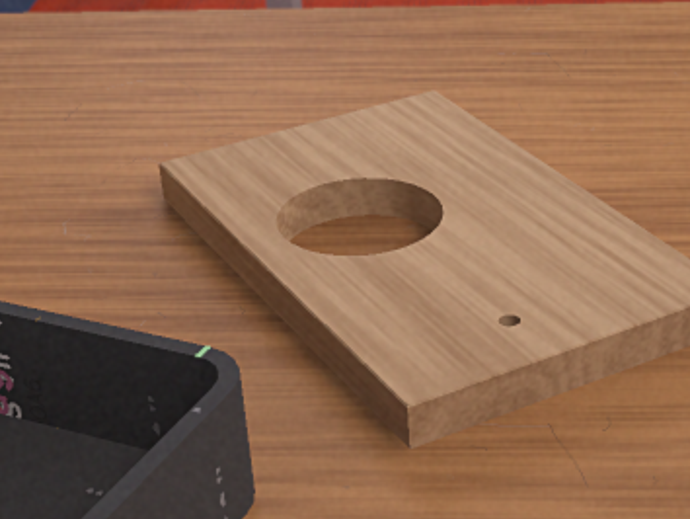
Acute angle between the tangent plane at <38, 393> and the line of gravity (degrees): 0
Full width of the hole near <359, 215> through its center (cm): 4.9
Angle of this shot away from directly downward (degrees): 61
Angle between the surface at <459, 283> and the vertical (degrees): 90
